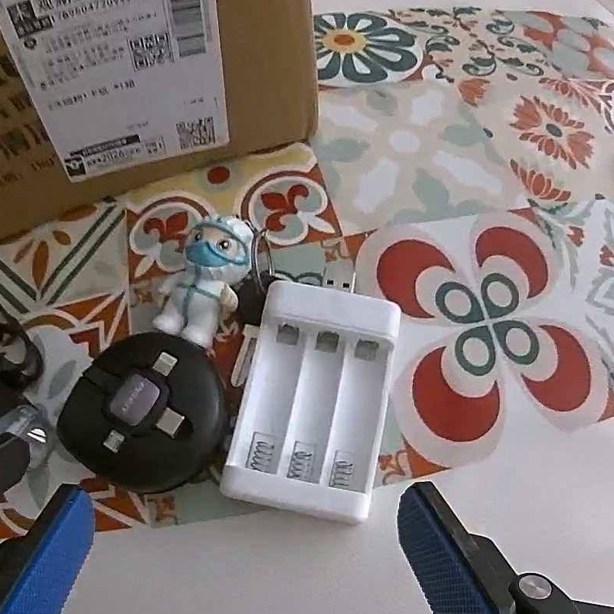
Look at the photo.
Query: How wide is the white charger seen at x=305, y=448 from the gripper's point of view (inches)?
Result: Approx. 1.9 in.
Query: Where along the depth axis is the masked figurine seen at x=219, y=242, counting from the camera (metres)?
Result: Approx. 0.168 m.
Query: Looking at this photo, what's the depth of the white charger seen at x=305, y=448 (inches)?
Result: Approx. 5.9 in.
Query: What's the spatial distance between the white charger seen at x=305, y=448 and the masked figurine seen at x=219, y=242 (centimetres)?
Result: Approx. 7.8 cm.
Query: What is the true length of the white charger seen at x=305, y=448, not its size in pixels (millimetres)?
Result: Approx. 74 mm.
